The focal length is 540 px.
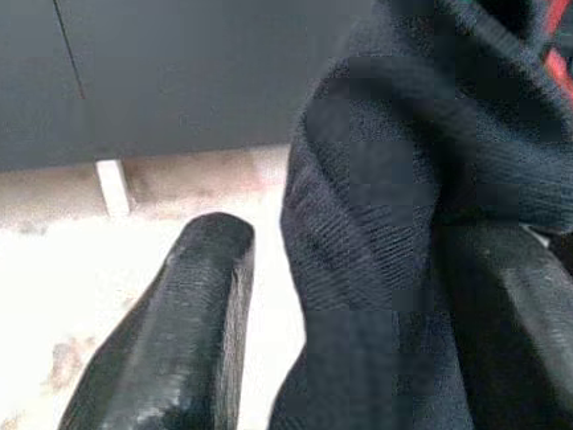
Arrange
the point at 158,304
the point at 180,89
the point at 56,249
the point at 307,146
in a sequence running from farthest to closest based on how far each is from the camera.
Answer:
the point at 56,249 > the point at 180,89 > the point at 307,146 > the point at 158,304

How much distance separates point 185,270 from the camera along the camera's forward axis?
7.3 centimetres

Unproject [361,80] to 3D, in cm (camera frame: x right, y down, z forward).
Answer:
(1.2, -2.1, 8.3)

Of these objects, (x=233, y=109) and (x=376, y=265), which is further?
(x=233, y=109)

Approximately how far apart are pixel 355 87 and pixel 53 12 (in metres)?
0.769

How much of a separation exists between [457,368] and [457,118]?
0.149 ft

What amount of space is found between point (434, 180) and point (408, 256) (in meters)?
0.012

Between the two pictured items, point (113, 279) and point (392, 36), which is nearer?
point (392, 36)

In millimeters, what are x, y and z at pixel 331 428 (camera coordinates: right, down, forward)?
(7, 31, 79)

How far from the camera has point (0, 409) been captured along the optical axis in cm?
83.5

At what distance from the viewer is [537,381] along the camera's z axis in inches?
2.36

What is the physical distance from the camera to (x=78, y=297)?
979 millimetres

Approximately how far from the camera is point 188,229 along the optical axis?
85mm

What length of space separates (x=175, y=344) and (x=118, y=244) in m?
1.054

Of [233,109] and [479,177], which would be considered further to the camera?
[233,109]

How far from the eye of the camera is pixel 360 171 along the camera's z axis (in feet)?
0.262

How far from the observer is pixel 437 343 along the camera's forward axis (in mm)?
89

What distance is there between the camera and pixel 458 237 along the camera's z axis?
8.1 cm

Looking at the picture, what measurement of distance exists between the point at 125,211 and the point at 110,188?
0.071m

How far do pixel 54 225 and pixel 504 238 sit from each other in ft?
3.691

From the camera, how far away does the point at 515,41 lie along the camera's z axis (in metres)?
0.068

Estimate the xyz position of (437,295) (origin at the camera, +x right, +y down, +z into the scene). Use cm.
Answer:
(2.4, 1.3, 8.7)

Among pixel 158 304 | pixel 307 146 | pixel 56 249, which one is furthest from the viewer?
pixel 56 249
